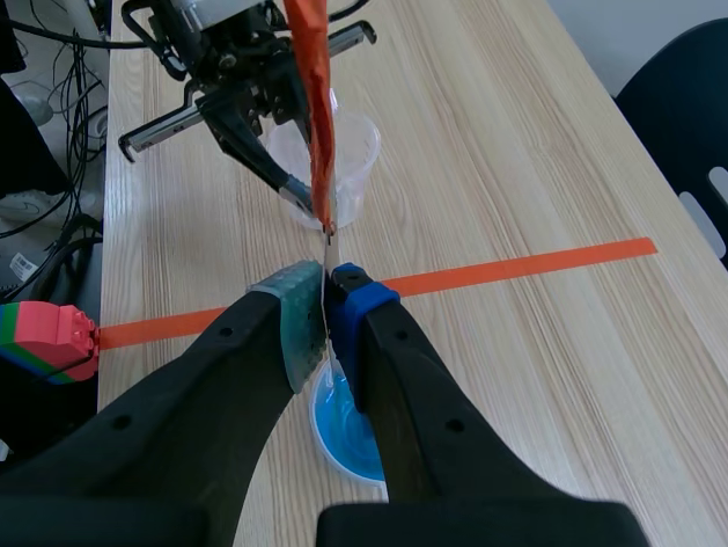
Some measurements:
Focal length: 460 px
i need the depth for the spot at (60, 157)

~1203 mm.

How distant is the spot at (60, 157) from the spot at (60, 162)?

~23 mm.

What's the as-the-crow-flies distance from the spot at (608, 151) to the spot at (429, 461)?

~564 mm.

